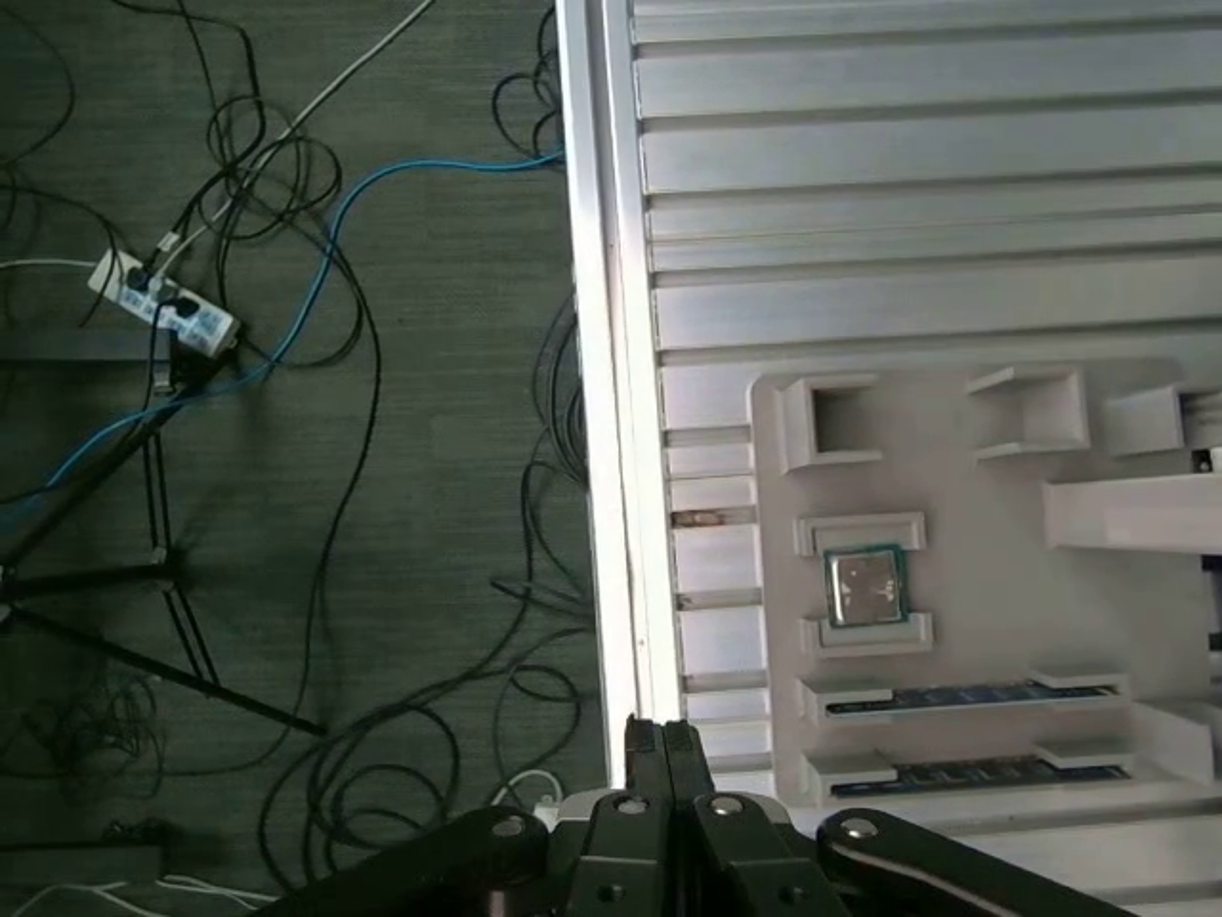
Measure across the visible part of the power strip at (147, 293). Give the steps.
Actual size ≈ 24.7 cm
Edge pixels: (97, 264), (230, 343)
Size in pixels = √((230 - 97)² + (343 - 264)²) = 155 px
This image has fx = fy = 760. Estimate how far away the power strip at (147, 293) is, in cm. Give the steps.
Depth = focal length · actual size / size in pixels = 760 · 24.7 / 155 = 121.1 cm
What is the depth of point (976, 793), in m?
0.337
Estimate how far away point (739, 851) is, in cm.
9.8
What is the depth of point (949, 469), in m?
0.367
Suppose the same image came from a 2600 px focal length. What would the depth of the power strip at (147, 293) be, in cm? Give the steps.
Depth = focal length · actual size / size in pixels = 2600 · 24.7 / 155 = 414.3 cm
